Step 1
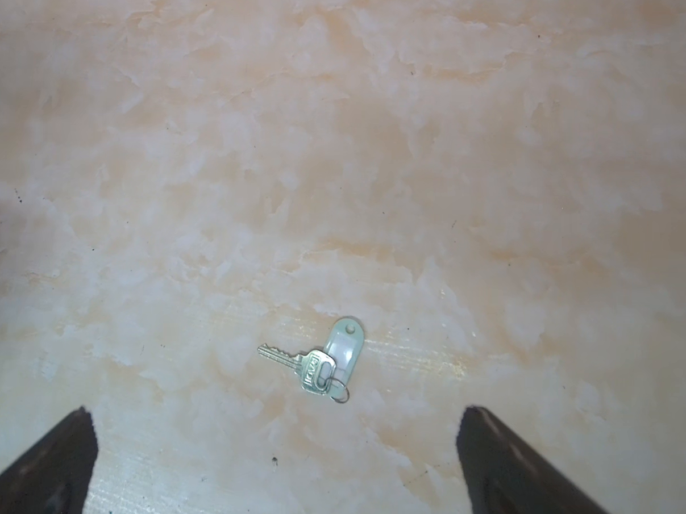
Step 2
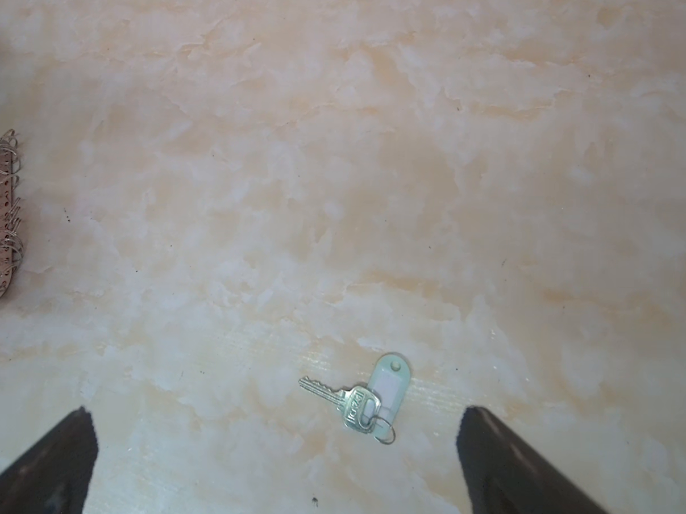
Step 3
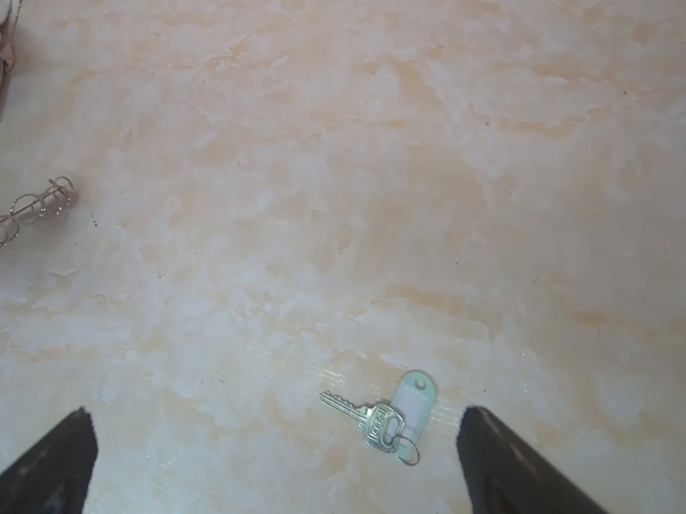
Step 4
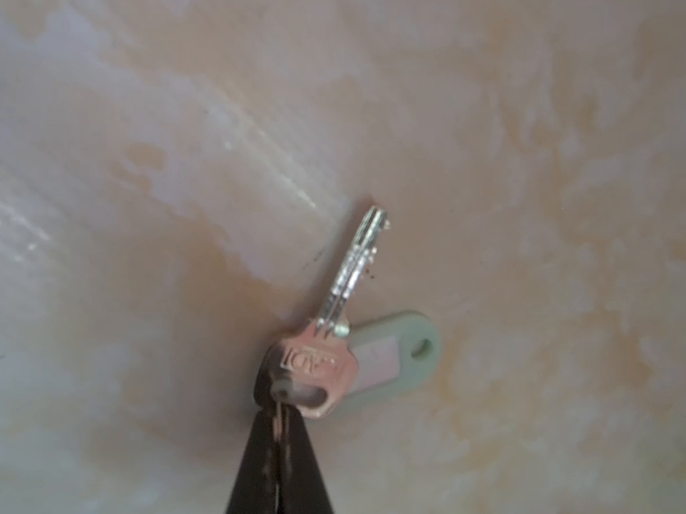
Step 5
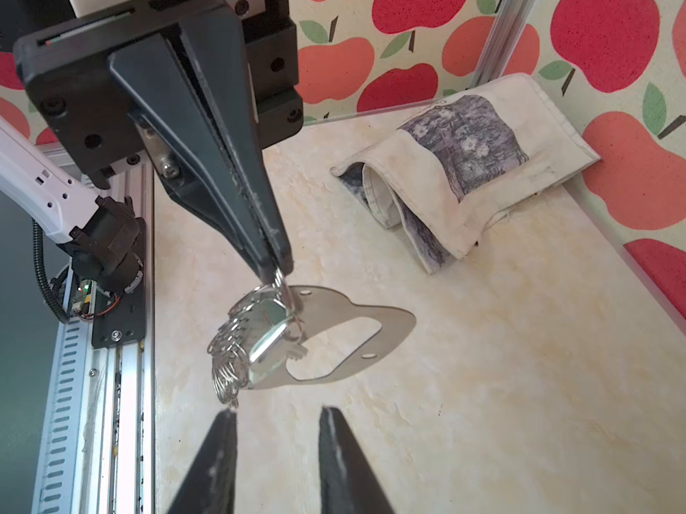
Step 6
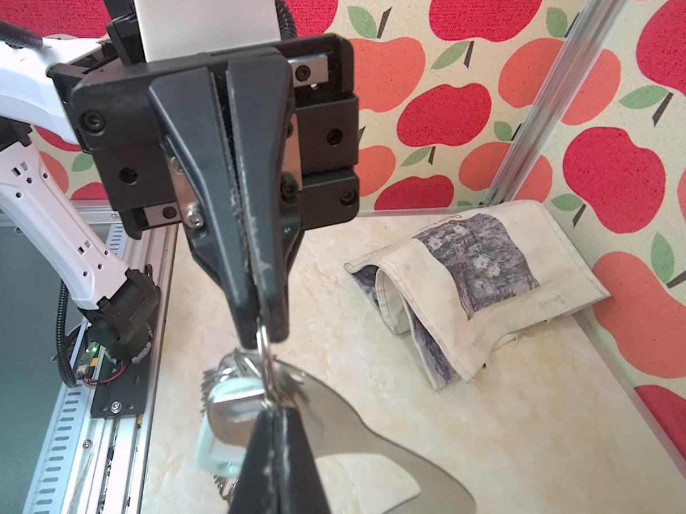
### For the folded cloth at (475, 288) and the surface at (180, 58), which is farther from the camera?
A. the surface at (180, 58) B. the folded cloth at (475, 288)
B

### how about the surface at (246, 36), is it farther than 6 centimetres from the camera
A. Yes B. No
A

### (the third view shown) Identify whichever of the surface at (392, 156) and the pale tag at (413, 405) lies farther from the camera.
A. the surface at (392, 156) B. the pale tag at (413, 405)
A

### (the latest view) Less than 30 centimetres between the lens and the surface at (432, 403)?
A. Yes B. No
B

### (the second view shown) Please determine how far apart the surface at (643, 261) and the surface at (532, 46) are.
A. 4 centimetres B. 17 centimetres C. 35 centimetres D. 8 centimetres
B

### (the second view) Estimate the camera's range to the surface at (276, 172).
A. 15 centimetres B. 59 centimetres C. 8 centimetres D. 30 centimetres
D

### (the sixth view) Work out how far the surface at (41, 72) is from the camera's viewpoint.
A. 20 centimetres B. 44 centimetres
A

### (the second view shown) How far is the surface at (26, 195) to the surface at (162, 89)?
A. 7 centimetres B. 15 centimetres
B

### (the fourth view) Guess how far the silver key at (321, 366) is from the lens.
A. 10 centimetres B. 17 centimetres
A

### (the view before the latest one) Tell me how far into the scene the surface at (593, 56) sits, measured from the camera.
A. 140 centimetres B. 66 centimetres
B

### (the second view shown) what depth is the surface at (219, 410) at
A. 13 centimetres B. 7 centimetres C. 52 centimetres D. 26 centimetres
D

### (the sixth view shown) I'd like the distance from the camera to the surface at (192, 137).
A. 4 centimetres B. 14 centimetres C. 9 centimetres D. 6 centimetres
C

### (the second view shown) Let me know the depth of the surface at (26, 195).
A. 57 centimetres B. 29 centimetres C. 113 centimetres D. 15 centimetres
B

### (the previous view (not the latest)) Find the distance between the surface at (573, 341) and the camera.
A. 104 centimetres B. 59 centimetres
B

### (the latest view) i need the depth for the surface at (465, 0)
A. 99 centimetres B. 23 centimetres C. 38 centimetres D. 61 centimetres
D

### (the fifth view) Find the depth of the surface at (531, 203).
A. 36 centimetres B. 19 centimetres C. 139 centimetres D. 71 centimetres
D

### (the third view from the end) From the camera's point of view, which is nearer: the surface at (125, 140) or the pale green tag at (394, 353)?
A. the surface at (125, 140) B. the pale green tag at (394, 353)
A

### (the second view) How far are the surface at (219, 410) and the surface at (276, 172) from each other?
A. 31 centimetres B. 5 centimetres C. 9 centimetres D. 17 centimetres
D

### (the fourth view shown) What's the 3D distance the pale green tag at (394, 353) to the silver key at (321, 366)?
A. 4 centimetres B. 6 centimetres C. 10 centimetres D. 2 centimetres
D

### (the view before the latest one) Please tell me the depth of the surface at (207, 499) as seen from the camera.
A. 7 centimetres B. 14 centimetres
A

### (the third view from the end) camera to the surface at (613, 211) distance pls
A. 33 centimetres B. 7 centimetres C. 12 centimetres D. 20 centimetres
C

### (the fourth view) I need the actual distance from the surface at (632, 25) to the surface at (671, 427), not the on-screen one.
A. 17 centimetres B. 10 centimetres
A

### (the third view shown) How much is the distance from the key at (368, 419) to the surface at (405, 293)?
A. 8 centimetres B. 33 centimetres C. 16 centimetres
A

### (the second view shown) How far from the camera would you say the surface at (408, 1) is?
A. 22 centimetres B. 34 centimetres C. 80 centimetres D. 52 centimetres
B

